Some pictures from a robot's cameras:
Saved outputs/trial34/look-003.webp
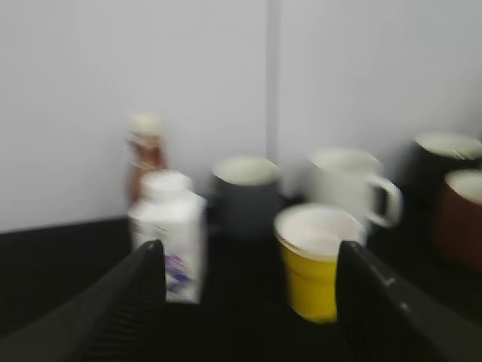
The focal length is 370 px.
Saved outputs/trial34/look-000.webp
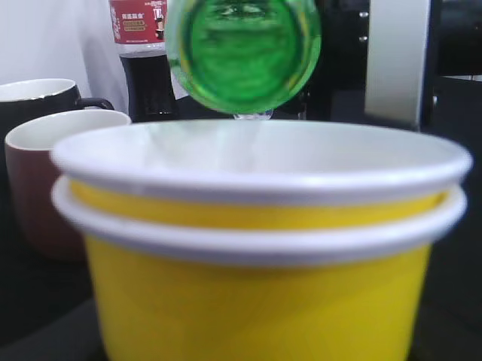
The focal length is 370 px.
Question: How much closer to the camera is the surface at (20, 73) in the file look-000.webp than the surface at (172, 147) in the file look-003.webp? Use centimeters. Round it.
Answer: 11

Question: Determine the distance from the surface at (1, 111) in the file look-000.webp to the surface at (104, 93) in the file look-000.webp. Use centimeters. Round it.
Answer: 16

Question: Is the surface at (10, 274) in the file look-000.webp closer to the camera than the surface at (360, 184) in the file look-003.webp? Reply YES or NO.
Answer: YES

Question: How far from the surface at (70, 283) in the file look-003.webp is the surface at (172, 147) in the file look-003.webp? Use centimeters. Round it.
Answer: 20

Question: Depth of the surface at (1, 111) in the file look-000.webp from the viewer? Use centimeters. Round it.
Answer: 31

